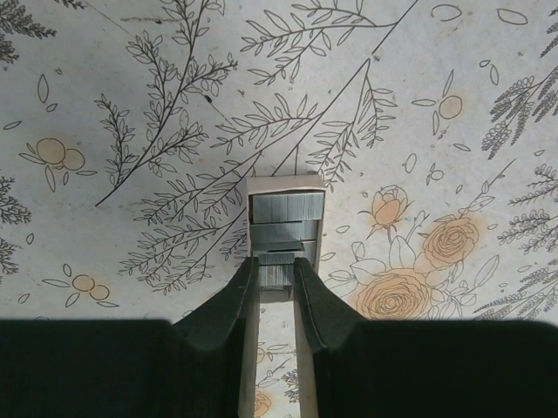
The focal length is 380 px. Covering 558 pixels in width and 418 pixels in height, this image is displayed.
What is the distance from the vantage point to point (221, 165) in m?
0.146

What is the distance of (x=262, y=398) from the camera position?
21.6cm

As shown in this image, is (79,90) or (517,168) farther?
(517,168)

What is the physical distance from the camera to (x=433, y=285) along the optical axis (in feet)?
0.614

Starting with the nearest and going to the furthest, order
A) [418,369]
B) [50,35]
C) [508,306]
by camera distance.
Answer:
1. [418,369]
2. [50,35]
3. [508,306]

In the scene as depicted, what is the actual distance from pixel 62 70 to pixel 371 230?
133 mm

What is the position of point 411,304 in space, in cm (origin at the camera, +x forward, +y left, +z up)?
(19.2, -6.8, -4.9)

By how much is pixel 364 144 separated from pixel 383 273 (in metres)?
0.067

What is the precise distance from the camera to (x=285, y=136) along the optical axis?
0.142 m

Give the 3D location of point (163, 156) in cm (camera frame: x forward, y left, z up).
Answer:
(14.2, 4.3, 2.0)

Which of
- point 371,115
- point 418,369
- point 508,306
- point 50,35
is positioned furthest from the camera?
point 508,306

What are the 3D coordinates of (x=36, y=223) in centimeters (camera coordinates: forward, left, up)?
(14.9, 9.7, -0.6)

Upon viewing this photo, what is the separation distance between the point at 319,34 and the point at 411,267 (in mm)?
115

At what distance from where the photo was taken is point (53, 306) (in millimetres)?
170

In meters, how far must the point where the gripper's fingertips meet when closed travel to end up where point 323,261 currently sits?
0.032

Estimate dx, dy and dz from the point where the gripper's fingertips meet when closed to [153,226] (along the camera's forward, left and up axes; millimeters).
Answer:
(6, 52, 13)

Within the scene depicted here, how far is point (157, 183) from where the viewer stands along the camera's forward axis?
14.6 centimetres

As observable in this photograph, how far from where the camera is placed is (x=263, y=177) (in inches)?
5.83

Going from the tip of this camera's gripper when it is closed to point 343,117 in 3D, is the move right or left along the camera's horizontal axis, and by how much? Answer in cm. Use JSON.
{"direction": "right", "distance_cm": 2.4}

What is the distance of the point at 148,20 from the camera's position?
0.120 meters

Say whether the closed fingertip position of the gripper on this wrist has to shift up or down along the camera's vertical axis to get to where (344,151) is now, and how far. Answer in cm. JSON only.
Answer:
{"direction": "up", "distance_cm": 4.3}

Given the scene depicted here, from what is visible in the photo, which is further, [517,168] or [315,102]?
[517,168]

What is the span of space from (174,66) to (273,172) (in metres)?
0.052

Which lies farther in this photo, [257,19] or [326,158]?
[326,158]

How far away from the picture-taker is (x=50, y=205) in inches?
5.77

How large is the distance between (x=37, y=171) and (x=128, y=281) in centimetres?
5.9

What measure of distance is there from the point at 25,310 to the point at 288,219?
0.128m
